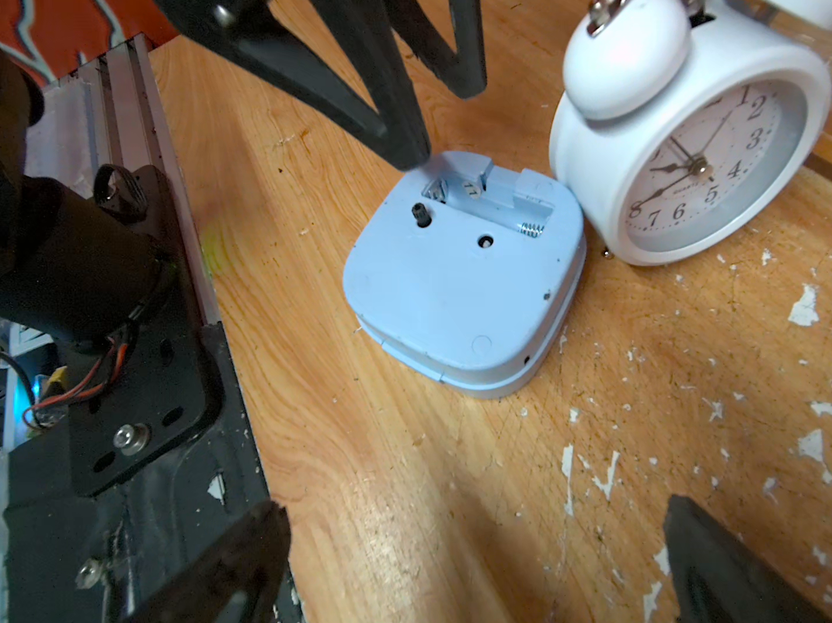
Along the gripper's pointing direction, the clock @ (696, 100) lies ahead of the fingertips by 5.9 cm.
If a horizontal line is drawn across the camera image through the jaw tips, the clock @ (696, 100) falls above it.
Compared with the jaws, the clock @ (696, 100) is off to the right.
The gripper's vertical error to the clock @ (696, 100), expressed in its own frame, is 8.5 cm up.
